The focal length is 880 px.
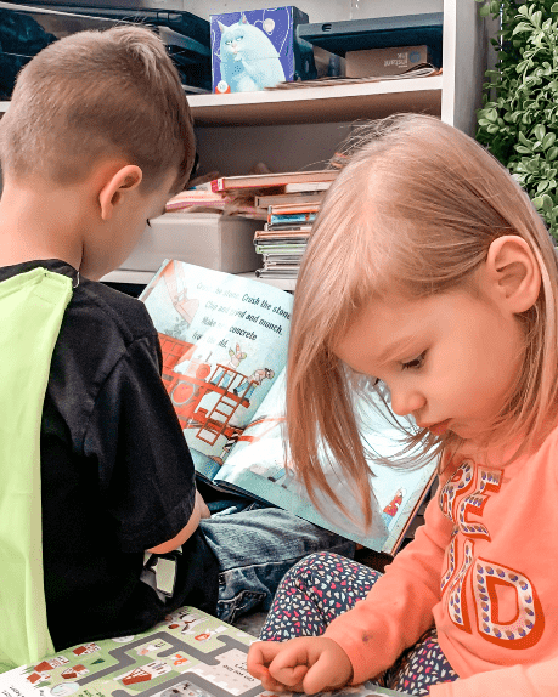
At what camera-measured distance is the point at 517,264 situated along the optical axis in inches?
24.8

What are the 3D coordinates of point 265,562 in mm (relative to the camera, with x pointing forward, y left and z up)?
(1114, 17, -275)

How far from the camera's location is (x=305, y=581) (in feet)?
2.97

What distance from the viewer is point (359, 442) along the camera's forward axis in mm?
752

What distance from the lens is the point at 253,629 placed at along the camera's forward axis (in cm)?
106

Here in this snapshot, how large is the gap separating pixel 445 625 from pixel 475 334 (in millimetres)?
269

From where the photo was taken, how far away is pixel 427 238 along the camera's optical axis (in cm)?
61

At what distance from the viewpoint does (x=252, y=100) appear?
59.4 inches

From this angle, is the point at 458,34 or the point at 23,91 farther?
the point at 458,34

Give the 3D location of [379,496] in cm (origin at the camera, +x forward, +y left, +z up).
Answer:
(120, -14, -20)

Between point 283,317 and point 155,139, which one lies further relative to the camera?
point 283,317

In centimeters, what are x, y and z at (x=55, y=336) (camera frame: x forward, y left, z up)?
(83, 21, 1)

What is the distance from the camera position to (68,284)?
0.84m

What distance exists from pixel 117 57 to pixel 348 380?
50 cm

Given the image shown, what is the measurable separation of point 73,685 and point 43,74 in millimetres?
640

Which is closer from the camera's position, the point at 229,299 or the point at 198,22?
the point at 229,299

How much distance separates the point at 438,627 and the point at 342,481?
0.36 m

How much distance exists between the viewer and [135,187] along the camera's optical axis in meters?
0.98

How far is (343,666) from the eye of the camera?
701 mm

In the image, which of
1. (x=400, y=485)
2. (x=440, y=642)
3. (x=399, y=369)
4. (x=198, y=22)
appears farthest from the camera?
(x=198, y=22)

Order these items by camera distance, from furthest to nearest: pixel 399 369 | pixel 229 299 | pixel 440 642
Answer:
pixel 229 299
pixel 440 642
pixel 399 369

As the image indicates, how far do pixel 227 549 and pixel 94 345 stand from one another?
1.23 ft

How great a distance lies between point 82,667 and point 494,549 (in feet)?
1.26
